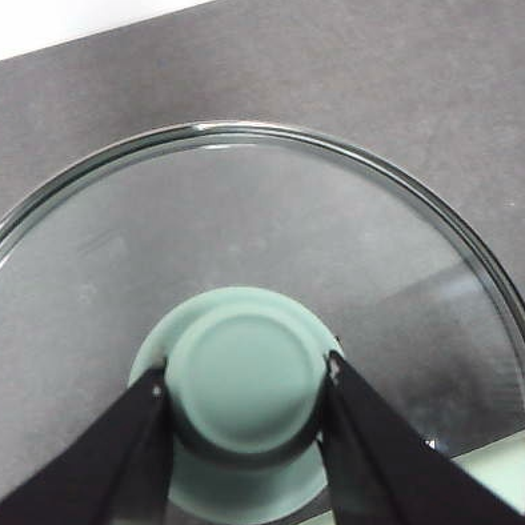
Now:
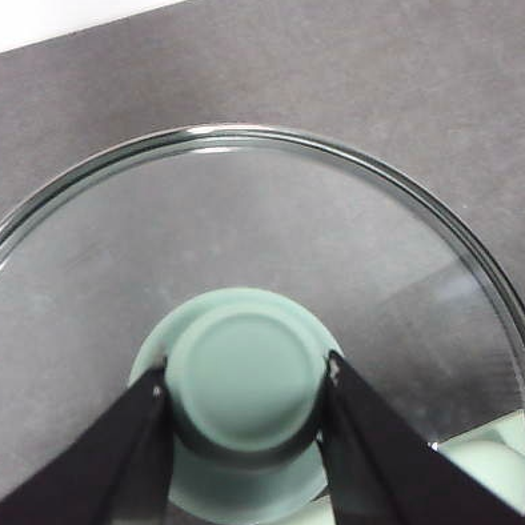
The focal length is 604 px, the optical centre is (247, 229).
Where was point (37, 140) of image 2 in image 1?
[83, 133]
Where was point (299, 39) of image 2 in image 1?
[342, 34]
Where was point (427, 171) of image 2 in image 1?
[473, 168]
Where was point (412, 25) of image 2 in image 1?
[457, 22]
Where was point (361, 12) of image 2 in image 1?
[405, 8]
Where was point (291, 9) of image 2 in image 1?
[334, 5]
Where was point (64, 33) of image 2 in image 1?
[109, 28]
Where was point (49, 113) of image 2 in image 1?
[95, 107]
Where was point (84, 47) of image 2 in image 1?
[129, 41]
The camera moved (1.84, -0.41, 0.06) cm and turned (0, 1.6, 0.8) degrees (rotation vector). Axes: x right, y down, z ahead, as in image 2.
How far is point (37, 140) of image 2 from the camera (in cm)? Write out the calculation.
In image 1: (83, 133)
Lens distortion: small
With the camera's turn undone = (83, 133) rotated by (0, -1.6, -0.8) degrees = (63, 135)
Shift in x = 63 − 37 = 26 px
Pixels from centre = 63 − 247 = -184 px
Depth = (focal length × move right − pixels from centre × move ahead) / shift = (604 × 1.84 − (-184) × 0.06) / 26 = (1111.36 − (-11.04)) / 26 = 1122.4 / 26 = 43.2 cm
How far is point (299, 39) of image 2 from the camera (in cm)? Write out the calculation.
In image 1: (342, 34)
Lens distortion: small
With the camera's turn undone = (342, 34) rotated by (0, -1.6, -0.8) degrees = (322, 34)
Shift in x = 322 − 299 = 23 px
Pixels from centre = 322 − 247 = 75 px
Depth = (focal length × move right − pixels from centre × move ahead) / shift = (604 × 1.84 − 75 × 0.06) / 23 = (1111.36 − 4.5) / 23 = 1106.86 / 23 = 48.1 cm
